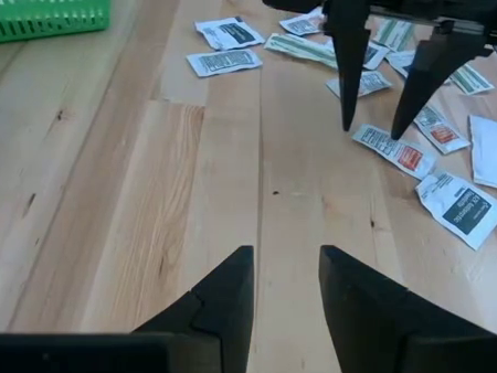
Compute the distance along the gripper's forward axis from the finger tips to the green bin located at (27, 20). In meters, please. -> 0.226 m
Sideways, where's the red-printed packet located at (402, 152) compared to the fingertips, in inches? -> right 4.1 in
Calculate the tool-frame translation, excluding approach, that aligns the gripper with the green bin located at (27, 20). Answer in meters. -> left 0.199 m, up 0.096 m
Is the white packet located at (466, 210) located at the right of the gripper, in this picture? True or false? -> true
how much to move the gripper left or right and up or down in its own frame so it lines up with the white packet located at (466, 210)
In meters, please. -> right 0.140 m, down 0.037 m
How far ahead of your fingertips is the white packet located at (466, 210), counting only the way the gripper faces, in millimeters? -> 142 mm
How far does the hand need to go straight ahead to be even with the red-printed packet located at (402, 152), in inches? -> 7.2 in
